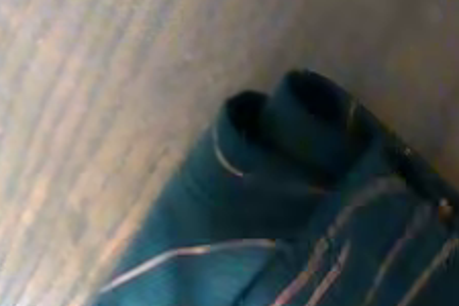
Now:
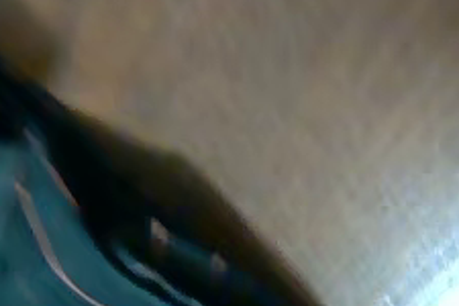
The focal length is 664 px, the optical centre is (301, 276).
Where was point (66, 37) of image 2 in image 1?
out of view
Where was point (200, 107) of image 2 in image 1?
out of view
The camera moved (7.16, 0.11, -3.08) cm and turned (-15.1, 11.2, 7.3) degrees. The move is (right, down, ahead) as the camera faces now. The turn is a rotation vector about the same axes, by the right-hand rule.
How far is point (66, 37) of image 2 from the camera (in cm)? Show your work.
Same point in image 1: out of view, so can't triangulate
Depth ≈ 14.2 cm
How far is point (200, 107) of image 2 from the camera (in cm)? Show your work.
Same point in image 1: out of view, so can't triangulate
Depth ≈ 14.0 cm
